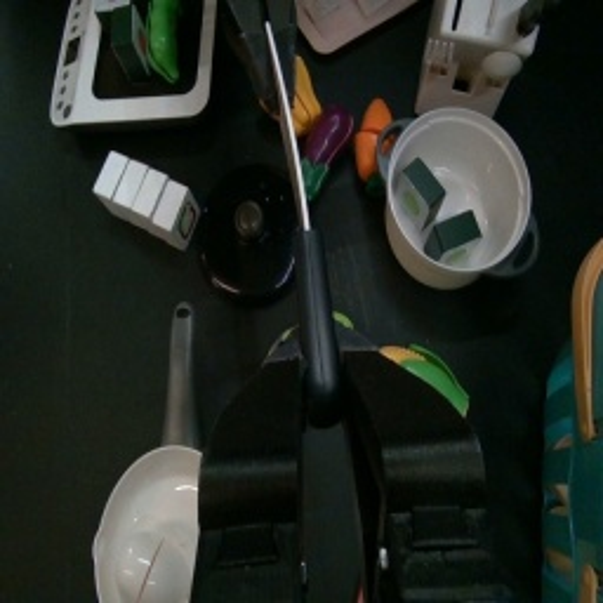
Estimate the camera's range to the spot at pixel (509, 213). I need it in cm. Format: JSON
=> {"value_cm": 31}
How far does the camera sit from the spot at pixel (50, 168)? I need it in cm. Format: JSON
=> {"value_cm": 38}
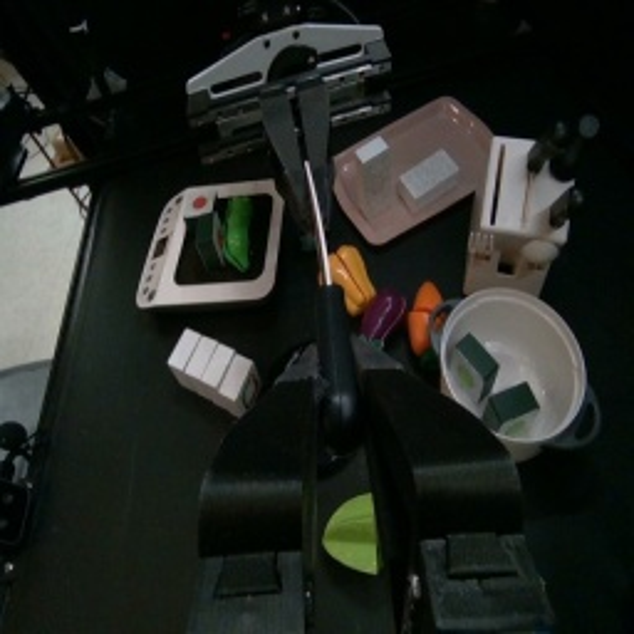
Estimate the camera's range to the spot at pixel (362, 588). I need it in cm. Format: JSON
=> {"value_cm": 30}
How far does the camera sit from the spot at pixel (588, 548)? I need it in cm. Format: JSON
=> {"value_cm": 30}
